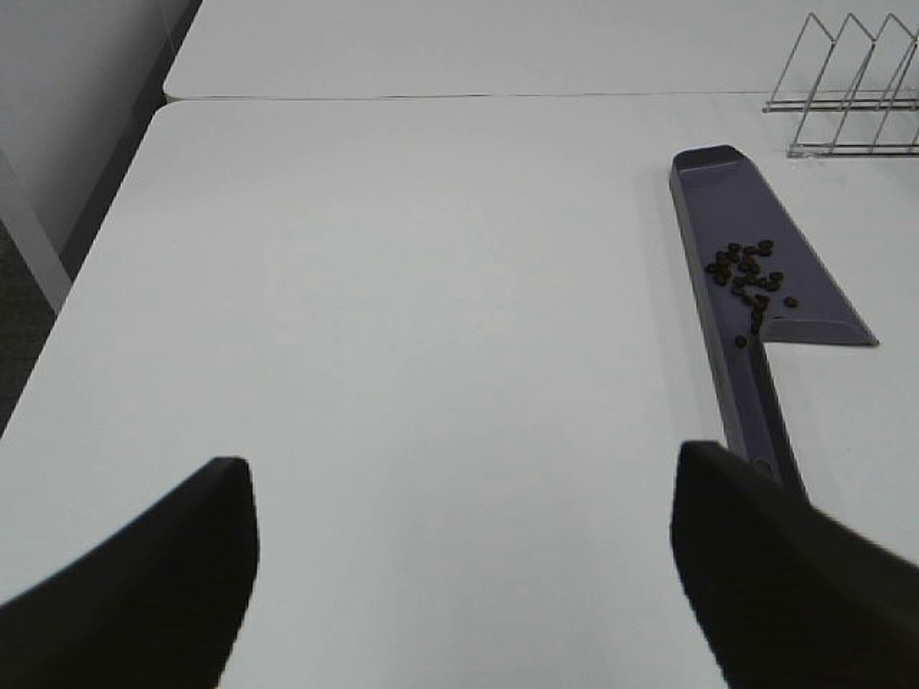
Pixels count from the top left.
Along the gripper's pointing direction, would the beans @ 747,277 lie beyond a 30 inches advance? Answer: no
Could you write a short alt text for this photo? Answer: A dark scoop-shaped tray holding small brown beans sits on a white table near a metal wire rack, with two dark gripper fingers in the foreground.
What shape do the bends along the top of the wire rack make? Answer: Pointed zigzags, like triangles
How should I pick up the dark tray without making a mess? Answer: Keep it level so nothing spills out
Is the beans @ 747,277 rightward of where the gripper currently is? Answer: yes
